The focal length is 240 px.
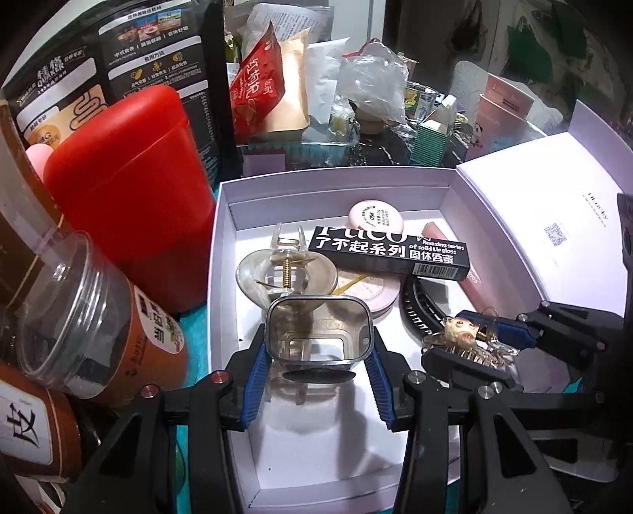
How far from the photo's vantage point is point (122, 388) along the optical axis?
82 millimetres

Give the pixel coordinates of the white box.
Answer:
(226, 237)

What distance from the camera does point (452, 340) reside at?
112mm

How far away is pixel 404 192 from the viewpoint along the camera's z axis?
8.44 inches

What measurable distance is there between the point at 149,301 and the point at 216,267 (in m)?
0.049

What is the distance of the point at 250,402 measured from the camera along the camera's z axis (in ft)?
0.236

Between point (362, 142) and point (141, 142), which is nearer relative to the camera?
point (141, 142)

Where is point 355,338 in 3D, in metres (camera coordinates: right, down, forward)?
(0.019, 0.034, 0.111)

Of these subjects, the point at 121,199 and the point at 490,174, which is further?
the point at 490,174

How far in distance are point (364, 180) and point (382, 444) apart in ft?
0.670

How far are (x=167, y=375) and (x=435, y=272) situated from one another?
0.186m

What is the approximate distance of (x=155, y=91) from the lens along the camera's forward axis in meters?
0.084

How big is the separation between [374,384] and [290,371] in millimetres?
38

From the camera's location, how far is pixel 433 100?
0.365m

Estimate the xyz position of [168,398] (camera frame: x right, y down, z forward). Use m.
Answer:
(-0.052, 0.047, 0.066)

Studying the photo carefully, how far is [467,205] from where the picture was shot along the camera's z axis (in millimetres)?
195

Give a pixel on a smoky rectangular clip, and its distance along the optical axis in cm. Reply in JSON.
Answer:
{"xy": [319, 332], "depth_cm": 11.6}

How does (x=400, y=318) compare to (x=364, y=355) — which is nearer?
(x=364, y=355)

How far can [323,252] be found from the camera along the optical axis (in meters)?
0.171
